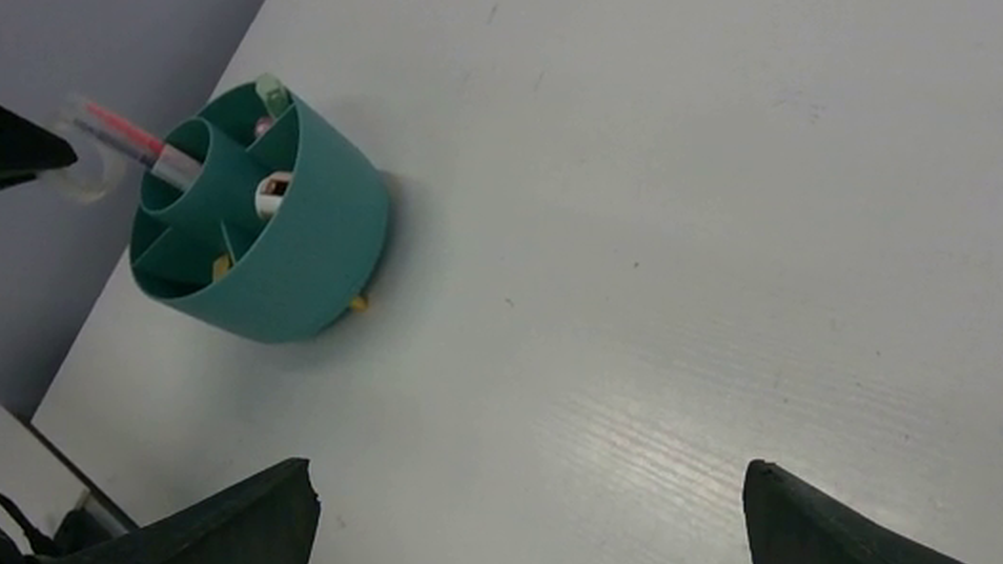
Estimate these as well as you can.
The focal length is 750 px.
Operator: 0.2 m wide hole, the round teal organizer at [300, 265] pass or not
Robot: Yes
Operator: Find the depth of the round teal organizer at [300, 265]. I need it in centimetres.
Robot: 42.3 cm
